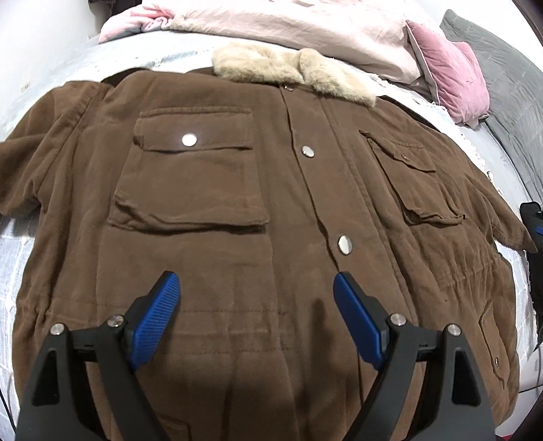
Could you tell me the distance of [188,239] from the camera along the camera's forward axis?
144 mm

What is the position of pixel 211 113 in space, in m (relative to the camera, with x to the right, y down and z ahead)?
(-0.062, -0.113, 0.211)

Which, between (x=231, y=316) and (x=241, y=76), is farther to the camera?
(x=241, y=76)

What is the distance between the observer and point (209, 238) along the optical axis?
0.15 metres

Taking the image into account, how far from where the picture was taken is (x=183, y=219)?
0.482 ft

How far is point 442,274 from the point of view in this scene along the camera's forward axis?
171mm

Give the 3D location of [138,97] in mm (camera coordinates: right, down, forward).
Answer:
(-148, -140, 192)

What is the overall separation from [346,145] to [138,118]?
231 mm

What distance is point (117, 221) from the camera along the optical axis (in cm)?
13.5

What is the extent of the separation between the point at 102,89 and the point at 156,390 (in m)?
0.32

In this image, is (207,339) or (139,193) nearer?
(207,339)

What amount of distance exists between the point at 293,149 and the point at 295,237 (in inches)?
3.77

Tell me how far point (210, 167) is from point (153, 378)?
0.536 ft

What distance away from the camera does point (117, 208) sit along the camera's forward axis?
13.9 cm

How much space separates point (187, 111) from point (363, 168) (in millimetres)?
196

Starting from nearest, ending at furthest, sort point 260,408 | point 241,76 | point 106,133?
1. point 260,408
2. point 106,133
3. point 241,76

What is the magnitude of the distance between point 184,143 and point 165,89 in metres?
0.09

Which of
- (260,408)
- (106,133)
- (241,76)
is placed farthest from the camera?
(241,76)

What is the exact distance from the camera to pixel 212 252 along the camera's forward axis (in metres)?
0.14

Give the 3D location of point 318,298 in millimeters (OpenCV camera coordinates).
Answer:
(32, 52, 141)

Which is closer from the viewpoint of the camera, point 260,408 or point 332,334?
point 260,408

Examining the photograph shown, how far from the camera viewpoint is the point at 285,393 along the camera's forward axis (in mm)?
101

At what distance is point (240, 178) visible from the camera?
0.598 ft
